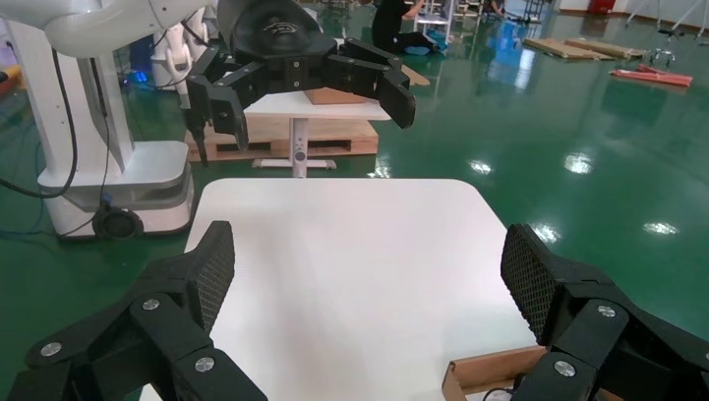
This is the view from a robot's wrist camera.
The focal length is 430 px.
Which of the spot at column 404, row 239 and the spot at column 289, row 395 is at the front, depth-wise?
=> spot at column 289, row 395
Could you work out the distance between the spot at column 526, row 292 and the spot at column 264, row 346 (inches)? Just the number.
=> 19.8
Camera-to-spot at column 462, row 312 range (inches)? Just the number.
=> 25.3
